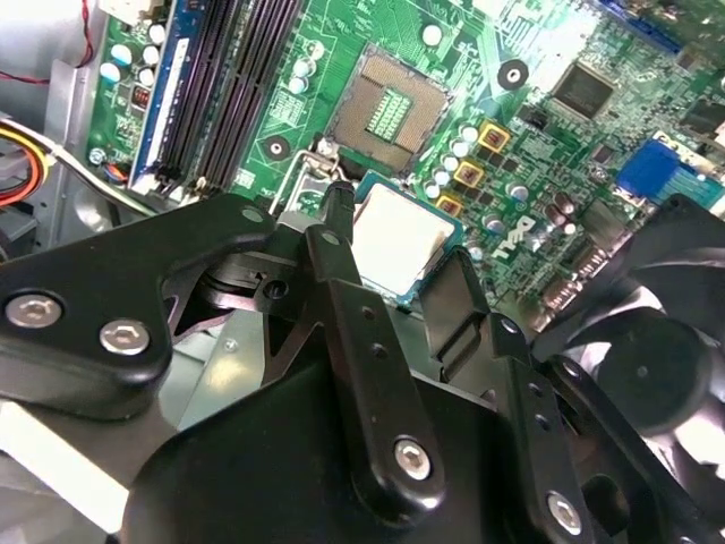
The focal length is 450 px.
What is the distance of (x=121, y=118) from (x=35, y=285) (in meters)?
0.164

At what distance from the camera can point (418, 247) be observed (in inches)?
5.96

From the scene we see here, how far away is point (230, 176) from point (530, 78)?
13.7 centimetres

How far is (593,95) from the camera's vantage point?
0.600 ft

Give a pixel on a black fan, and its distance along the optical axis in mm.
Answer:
[663, 375], 130 mm

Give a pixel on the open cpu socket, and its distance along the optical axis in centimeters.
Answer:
(391, 113), 19.2 centimeters

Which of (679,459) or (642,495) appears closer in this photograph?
(642,495)

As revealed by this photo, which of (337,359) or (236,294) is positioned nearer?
(337,359)

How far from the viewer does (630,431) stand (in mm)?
105

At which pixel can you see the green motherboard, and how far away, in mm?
(544, 47), 177 mm

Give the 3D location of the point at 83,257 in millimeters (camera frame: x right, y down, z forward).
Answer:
(-46, -2, 73)

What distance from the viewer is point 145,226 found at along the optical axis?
86 millimetres

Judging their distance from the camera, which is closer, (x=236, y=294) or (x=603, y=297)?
(x=236, y=294)

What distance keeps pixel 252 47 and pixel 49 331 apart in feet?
0.502

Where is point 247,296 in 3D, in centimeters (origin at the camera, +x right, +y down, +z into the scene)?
(-2.7, 0.6, 10.7)

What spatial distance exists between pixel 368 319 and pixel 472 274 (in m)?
0.063

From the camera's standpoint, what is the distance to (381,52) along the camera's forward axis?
0.179 meters

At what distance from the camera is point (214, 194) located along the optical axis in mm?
207

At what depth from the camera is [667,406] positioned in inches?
4.93

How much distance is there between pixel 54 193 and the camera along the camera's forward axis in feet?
0.743
